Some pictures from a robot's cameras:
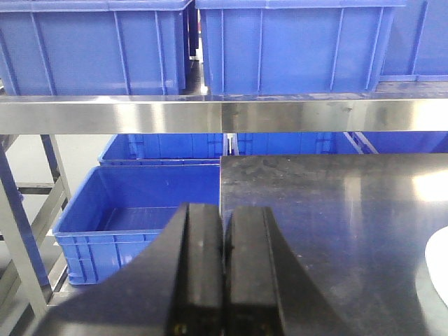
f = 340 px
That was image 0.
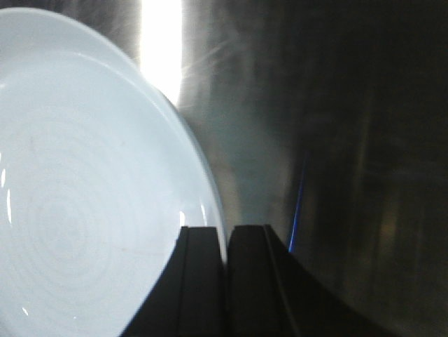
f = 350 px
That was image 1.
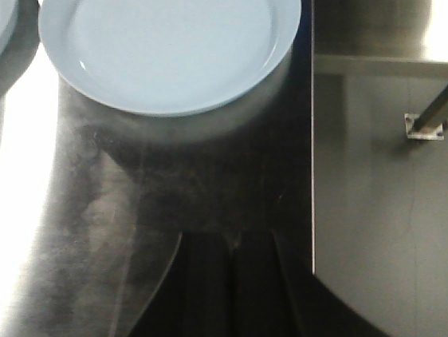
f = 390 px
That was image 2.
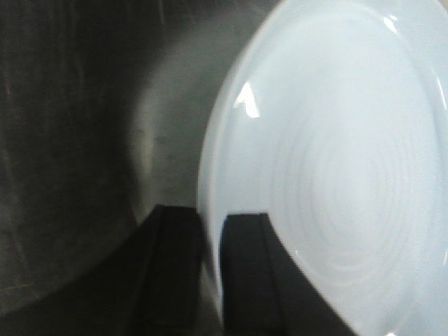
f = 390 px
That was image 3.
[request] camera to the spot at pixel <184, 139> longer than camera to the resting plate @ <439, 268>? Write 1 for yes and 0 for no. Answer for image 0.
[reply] 1
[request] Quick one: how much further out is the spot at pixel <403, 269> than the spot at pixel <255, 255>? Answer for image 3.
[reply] 0.104 metres
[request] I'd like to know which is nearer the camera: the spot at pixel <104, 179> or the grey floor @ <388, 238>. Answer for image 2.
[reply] the spot at pixel <104, 179>
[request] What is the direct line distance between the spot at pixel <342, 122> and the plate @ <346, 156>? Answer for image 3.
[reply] 0.017 metres
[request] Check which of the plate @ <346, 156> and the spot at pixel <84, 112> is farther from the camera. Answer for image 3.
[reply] the plate @ <346, 156>
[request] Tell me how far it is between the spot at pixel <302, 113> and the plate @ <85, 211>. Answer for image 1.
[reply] 0.128 metres
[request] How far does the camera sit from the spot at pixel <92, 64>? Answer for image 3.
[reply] 0.143 metres
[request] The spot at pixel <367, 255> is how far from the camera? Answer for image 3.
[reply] 0.182 metres
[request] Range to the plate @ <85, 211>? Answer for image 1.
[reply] 0.162 metres
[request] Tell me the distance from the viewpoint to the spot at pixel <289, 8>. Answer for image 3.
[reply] 0.162 metres
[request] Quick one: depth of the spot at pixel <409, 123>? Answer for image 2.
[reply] 1.079 metres
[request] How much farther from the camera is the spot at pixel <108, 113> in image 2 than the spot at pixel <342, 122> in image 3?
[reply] 0.083 metres
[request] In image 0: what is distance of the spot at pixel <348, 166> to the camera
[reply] 0.584 metres
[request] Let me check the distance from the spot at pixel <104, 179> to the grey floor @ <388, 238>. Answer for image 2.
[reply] 0.883 metres
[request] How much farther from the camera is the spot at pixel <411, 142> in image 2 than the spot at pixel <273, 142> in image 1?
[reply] 0.863 metres
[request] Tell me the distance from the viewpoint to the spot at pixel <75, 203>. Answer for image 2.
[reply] 0.250 metres
